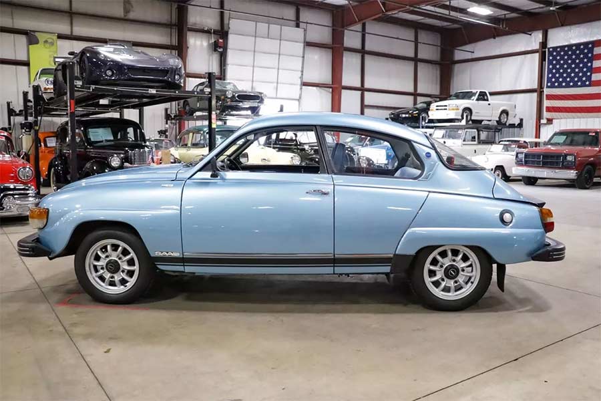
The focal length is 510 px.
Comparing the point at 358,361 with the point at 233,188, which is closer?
the point at 358,361

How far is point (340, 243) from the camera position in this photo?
406 cm

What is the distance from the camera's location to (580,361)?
3357 millimetres

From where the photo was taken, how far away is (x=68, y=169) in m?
11.0

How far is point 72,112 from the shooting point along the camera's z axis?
6398mm

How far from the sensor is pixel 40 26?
18.1 metres

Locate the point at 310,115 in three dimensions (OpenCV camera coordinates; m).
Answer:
(0.09, -0.73, 4.34)

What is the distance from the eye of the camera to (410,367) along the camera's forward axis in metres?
3.25

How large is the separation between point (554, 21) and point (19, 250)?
86.6 feet

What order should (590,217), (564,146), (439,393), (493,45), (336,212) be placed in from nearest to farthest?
(439,393) < (336,212) < (590,217) < (564,146) < (493,45)

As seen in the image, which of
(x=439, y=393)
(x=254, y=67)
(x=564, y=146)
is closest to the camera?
(x=439, y=393)

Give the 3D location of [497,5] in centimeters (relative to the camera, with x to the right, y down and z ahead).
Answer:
(925, -912, 2372)

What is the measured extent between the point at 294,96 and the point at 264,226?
19.8 meters

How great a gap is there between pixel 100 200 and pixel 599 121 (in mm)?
25072

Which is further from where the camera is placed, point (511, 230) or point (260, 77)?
point (260, 77)

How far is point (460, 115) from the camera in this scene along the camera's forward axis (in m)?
21.0

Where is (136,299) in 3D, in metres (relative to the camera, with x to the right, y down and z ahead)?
(-1.41, 0.85, 4.36)

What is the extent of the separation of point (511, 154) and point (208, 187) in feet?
52.2

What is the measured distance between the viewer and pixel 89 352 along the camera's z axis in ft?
11.3

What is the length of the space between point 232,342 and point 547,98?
25229 mm

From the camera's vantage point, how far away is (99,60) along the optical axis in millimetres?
7238

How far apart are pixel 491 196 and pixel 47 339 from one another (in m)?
3.58

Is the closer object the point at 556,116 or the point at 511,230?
the point at 511,230
